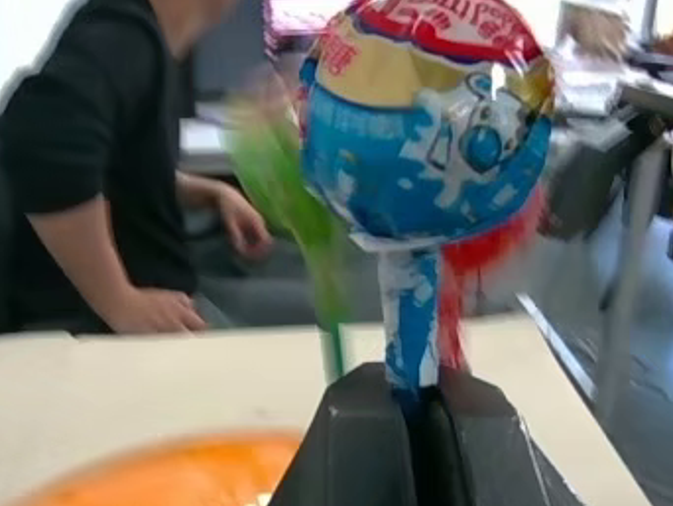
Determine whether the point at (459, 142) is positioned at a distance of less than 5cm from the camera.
Nope
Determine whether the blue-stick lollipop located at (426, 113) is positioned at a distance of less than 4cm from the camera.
Nope
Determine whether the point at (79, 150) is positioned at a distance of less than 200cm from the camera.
Yep
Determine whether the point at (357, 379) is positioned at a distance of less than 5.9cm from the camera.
Nope
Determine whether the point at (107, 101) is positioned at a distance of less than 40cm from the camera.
Nope
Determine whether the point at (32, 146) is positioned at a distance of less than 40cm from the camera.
Nope
